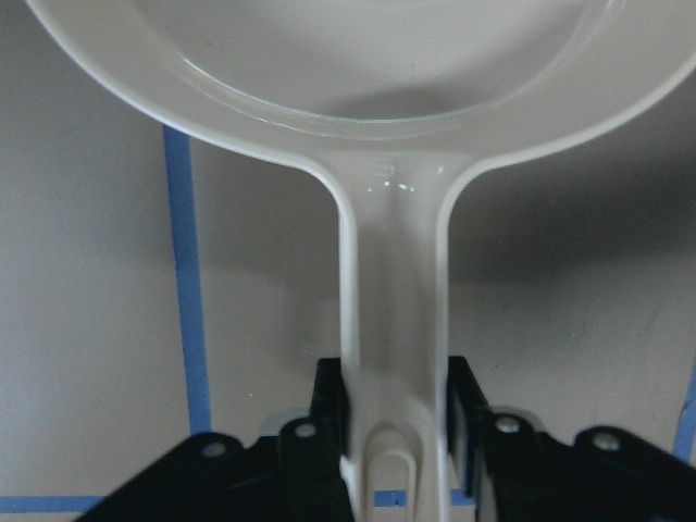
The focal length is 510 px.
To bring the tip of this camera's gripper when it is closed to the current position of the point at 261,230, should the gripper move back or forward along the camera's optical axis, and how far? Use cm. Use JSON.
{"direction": "forward", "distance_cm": 5.3}

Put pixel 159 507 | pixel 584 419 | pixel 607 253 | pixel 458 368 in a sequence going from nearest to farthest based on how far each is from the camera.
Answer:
1. pixel 159 507
2. pixel 458 368
3. pixel 607 253
4. pixel 584 419

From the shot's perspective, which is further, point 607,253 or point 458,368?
point 607,253

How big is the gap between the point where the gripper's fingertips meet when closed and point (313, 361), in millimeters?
78

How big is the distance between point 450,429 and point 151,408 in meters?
0.151

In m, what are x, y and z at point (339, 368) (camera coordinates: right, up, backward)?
(-0.005, -0.031, -0.146)

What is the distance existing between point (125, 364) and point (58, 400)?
37 millimetres

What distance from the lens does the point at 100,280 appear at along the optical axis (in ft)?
0.703

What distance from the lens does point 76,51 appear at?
0.477 ft

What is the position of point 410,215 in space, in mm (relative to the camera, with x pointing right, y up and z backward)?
(16, 13, -154)

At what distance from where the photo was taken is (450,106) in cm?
20.3

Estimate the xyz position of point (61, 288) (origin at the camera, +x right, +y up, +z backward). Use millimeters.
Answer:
(-125, -12, -214)

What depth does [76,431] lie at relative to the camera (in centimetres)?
23.4

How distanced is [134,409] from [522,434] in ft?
0.619

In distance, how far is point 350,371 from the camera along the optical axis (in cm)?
15.0

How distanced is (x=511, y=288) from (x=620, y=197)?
6.0cm

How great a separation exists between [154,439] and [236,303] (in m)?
0.080

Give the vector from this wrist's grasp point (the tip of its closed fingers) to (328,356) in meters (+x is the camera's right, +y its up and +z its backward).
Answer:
(-0.024, -0.005, -0.071)

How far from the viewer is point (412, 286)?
154 mm

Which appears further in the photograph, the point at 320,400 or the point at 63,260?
the point at 63,260

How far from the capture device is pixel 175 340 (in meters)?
0.224

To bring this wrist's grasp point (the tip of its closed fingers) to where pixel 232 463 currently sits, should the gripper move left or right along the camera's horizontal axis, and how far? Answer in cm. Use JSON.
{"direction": "left", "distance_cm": 3.7}

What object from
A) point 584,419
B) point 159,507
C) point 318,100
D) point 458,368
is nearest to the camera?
point 159,507

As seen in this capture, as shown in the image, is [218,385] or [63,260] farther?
[218,385]

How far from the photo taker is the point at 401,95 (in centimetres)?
20.0

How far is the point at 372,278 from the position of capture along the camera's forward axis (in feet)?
0.506

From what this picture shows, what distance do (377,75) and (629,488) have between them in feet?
0.524
